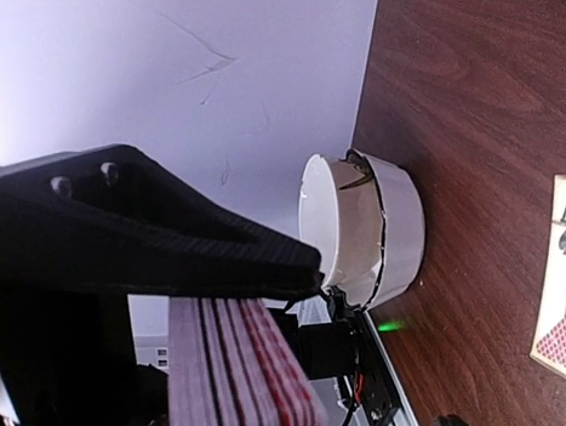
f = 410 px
When pixel (x=407, y=342) and pixel (x=450, y=251) are compared by distance to the camera, the closer is pixel (x=450, y=251).
In the real scene, pixel (x=478, y=405) and pixel (x=450, y=251) are separated by 0.114 m, point to point.
In this image, the depth of pixel (x=218, y=9) is roughly 0.414 m.
Of pixel (x=4, y=397) and pixel (x=478, y=405), the one sitting further away is pixel (x=478, y=405).
Pixel (x=76, y=185) is at a depth of 0.094 m.
